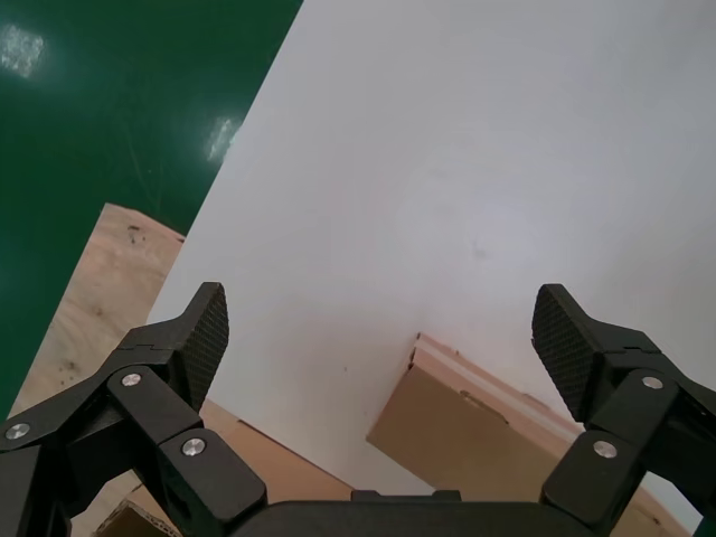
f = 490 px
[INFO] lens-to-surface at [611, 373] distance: 0.115 metres
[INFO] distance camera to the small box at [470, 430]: 0.255 metres
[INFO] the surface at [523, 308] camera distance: 0.458 metres
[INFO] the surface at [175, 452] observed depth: 0.084 metres
